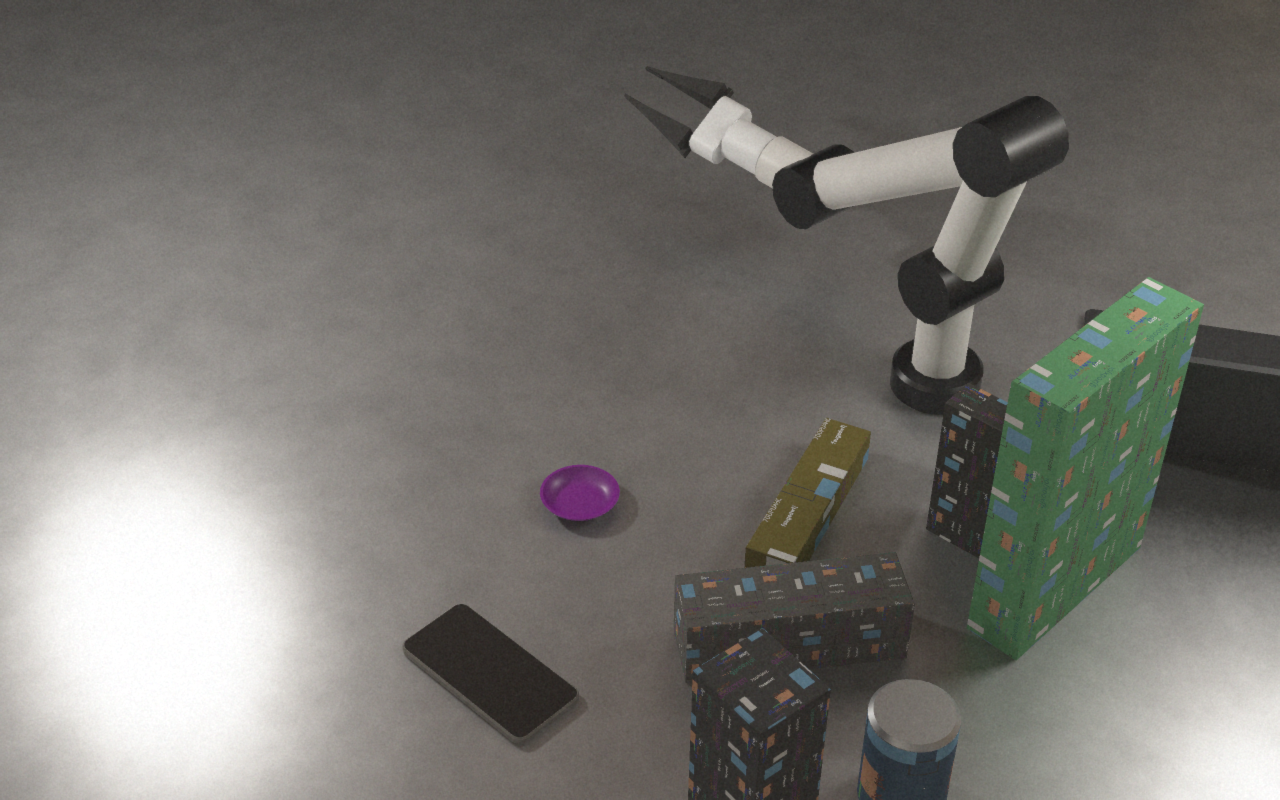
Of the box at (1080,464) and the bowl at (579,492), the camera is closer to the box.
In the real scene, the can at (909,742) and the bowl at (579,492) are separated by 0.49 m, point to point.
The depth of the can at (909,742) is 1.42 m.
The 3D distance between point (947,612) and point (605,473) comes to 0.36 m.
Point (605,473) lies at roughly 1.79 m from the camera.
